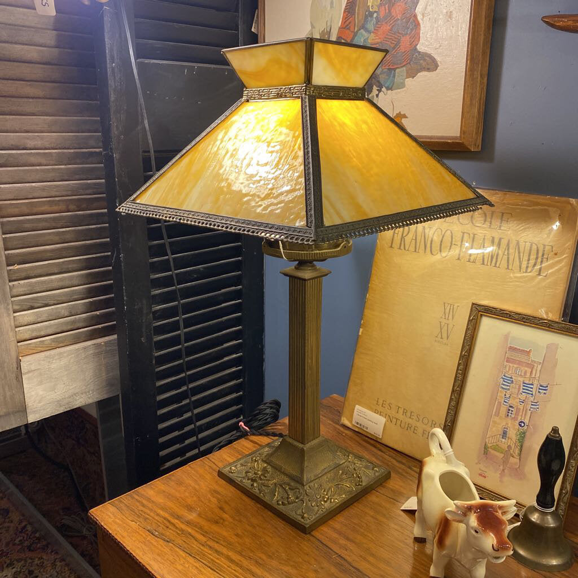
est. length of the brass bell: 160 millimetres
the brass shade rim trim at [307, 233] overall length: 387 millimetres
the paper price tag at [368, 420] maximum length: 50 millimetres
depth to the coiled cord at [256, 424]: 1252 millimetres
